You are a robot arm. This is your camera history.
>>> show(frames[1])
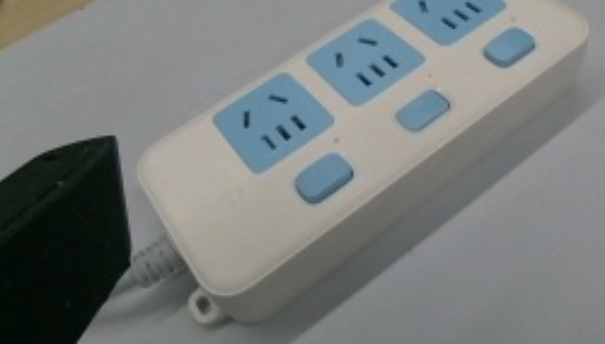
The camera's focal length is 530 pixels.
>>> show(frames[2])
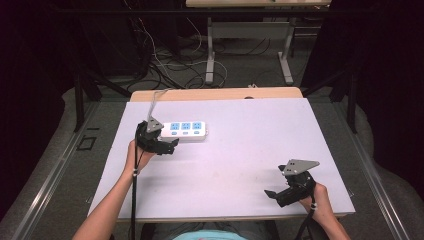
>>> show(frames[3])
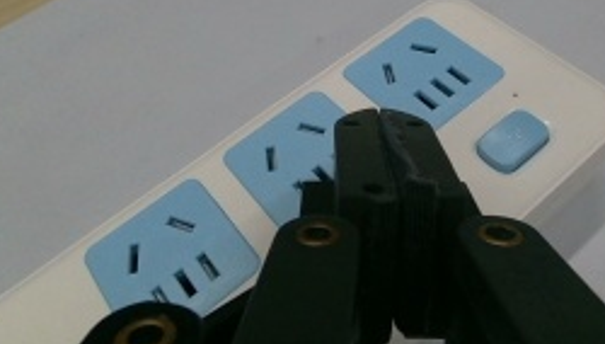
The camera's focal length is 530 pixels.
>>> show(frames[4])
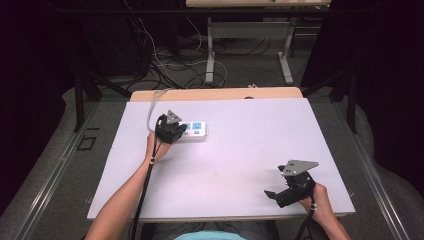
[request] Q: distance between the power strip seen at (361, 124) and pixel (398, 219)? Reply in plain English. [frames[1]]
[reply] Estimated: 0.036 metres.
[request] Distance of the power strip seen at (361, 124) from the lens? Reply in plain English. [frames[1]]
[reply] 0.179 metres.
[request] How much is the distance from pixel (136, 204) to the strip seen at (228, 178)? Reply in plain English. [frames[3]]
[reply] About 0.025 metres, straight-line.
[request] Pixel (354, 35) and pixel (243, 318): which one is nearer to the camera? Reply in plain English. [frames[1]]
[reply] Looks like pixel (243, 318).
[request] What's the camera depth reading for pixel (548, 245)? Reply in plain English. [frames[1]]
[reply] Estimated at 0.172 metres.
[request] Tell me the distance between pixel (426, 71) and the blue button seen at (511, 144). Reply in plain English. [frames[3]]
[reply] My estimate is 0.033 metres.
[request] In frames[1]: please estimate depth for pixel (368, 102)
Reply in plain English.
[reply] Maybe 0.183 metres.
